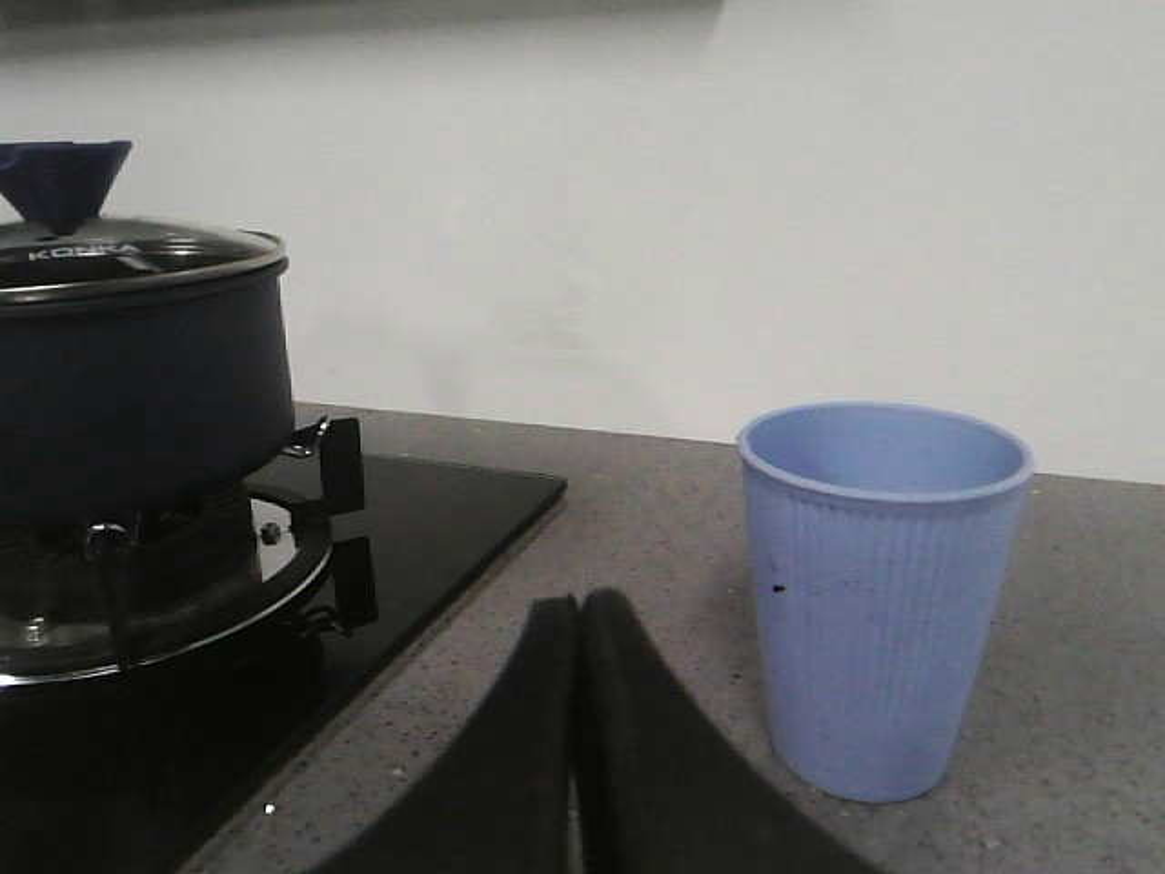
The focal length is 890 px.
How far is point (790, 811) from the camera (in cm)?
6.3
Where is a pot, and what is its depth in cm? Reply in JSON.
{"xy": [148, 381], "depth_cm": 32.8}
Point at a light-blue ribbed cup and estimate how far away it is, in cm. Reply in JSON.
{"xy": [883, 505], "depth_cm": 22.7}
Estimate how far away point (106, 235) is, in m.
0.36
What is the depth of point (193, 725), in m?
0.31
